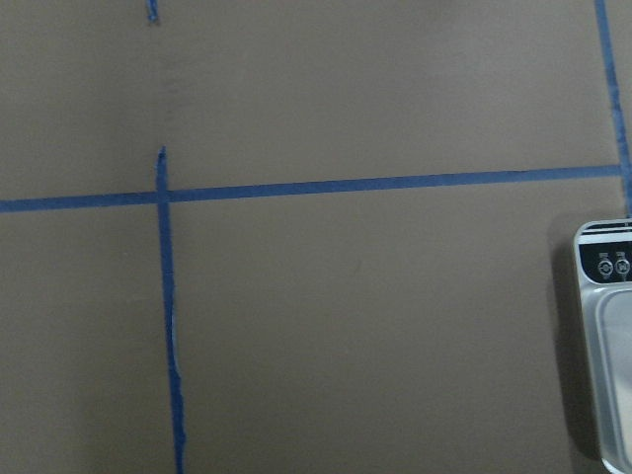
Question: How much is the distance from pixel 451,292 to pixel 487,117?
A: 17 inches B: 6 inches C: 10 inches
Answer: B

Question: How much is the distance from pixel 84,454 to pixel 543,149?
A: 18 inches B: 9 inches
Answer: A

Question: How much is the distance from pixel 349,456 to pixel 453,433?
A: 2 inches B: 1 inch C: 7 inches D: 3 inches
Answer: D

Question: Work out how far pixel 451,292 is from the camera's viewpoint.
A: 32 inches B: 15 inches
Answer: B

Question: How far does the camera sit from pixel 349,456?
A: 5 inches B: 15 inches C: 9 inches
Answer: B

